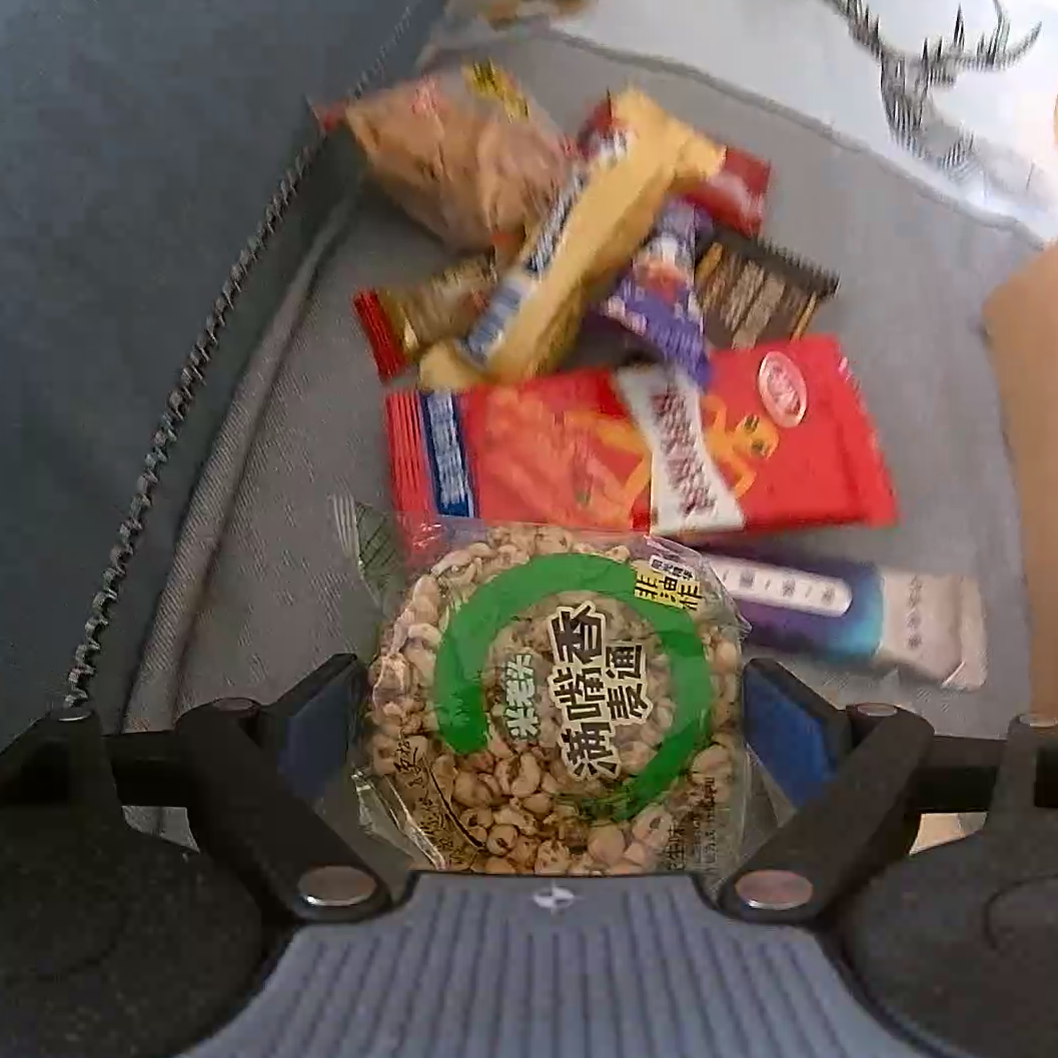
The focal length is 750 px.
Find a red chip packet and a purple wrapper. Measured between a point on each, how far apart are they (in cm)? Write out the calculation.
Red chip packet: pixel (779, 446), depth: about 20.7 cm
Purple wrapper: pixel (651, 301), depth: about 20.2 cm
Difference in the image plane: about 5.5 cm
Depth difference = 20.7 - 20.2 = 0.5 cm
Straight-line distance = sqrt(difference in the image plane^2 + depth difference^2) = sqrt(5.5^2 + 0.5^2) = 5.5 cm
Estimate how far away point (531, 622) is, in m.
0.12
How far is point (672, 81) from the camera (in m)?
0.31
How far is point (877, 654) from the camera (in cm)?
20.9
